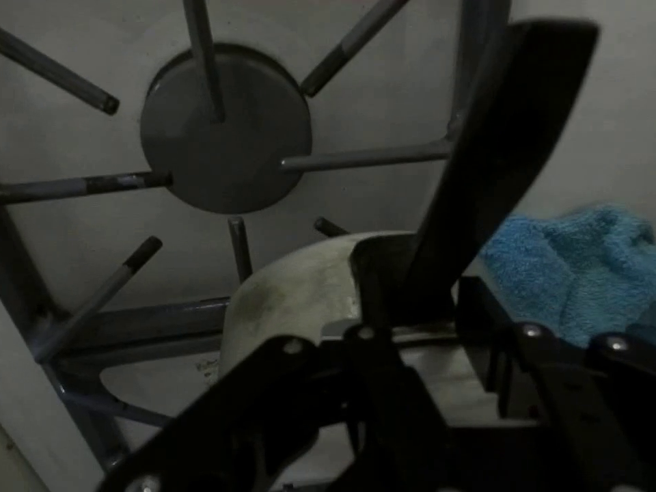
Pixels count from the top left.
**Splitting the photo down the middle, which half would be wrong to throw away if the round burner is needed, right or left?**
left

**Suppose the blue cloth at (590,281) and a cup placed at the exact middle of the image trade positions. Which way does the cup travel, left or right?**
right

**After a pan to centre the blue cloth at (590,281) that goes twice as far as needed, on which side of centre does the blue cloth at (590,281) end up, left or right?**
left

